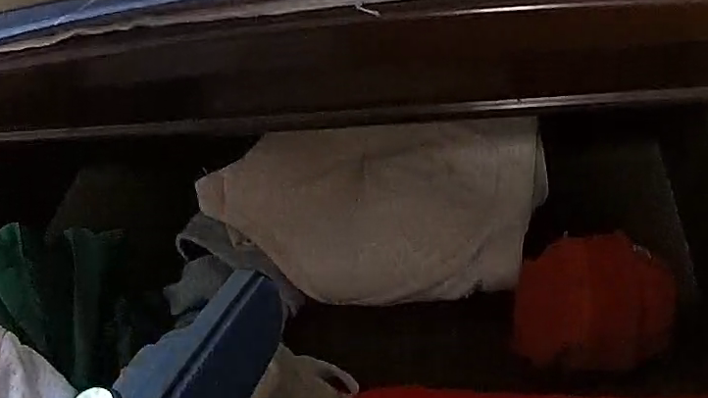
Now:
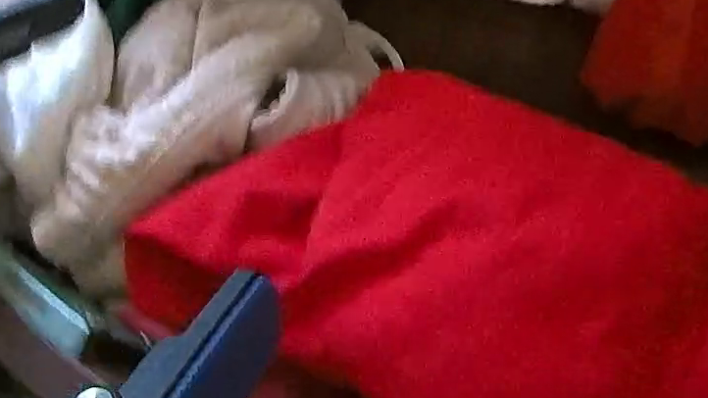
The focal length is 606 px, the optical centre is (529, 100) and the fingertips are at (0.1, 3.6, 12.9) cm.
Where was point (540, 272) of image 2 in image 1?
out of view
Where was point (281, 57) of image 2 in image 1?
out of view
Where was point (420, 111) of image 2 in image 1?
out of view
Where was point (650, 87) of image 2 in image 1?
[573, 337]
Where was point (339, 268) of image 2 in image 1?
out of view
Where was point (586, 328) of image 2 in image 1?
out of view
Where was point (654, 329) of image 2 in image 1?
out of view
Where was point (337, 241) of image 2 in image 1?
out of view
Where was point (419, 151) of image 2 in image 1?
out of view
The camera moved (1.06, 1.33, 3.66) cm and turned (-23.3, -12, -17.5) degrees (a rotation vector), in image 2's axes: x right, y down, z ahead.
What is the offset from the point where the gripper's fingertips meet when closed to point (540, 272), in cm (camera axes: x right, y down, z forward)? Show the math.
In image 1: out of view, so can't triangulate
Depth by eye ~ 14.0 cm
Right of the camera = (x - centre x) * depth / focal length = (540 - 529) * 14.0 / 606 = 0.3 cm
Down from the camera = (y - centre y) * depth / focal length = (272 - 100) * 14.0 / 606 = 4.0 cm
Offset = (right, down, depth) - fingertips = (0.3, 4.0, 14.0) - (0.1, 3.6, 12.9) = (0.2, 0.4, 1.1) cm
Between the fingers? maybe
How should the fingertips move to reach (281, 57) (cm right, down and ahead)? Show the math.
In image 1: out of view, so can't triangulate
Depth by eye ~ 18.3 cm
Right of the camera ~ -8.0 cm
Down from the camera ~ -1.4 cm
Offset = (right, down, depth) - fingertips = (-8.0, -1.4, 18.3) - (0.1, 3.6, 12.9) = (-8.1, -5.0, 5.4) cm
Between the fingers? no
